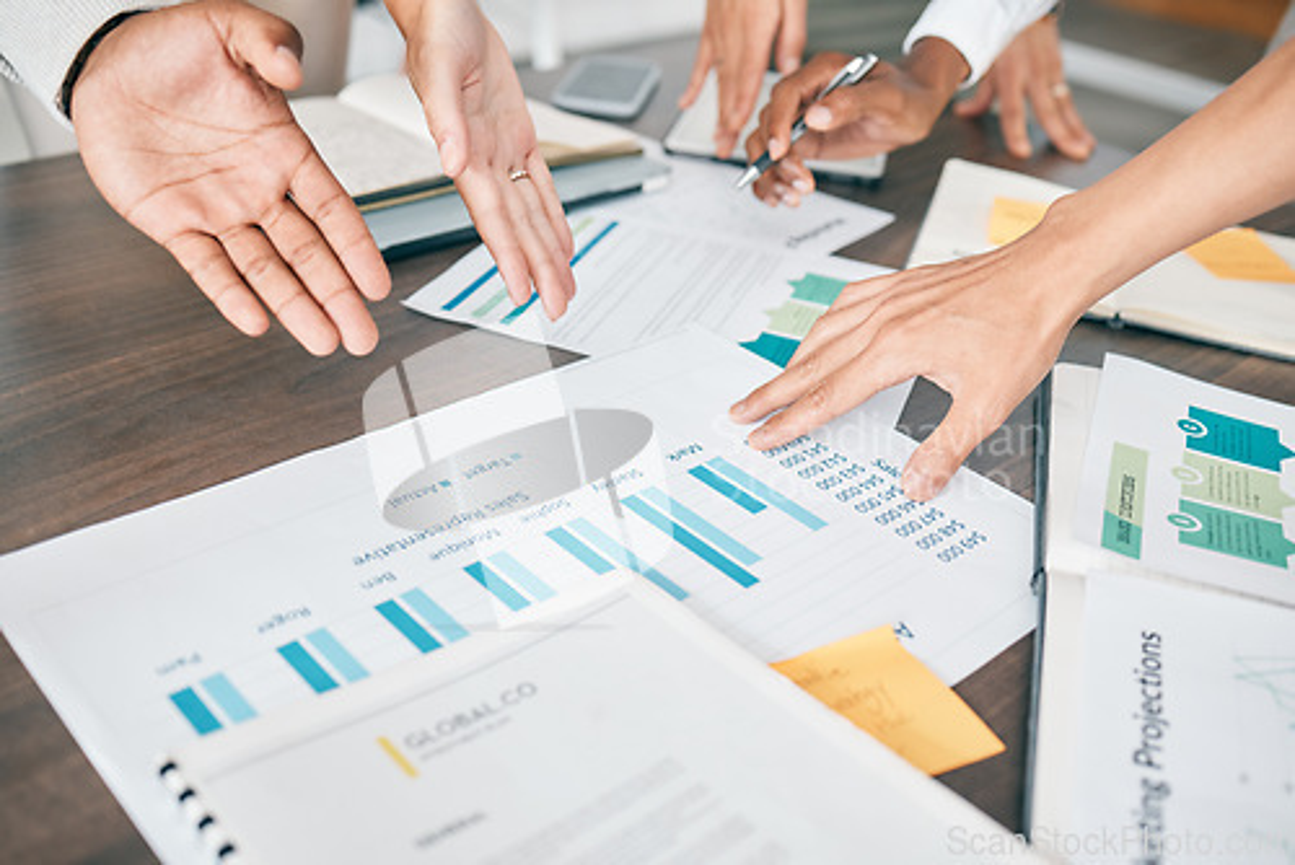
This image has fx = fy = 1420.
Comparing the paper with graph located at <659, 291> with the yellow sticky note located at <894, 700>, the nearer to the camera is the yellow sticky note.
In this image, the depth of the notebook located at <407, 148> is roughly 32.6 inches.
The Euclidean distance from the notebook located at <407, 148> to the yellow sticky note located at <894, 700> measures 18.1 inches.
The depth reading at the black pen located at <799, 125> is 33.4 inches.
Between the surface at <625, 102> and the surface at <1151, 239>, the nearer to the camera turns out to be the surface at <1151, 239>.
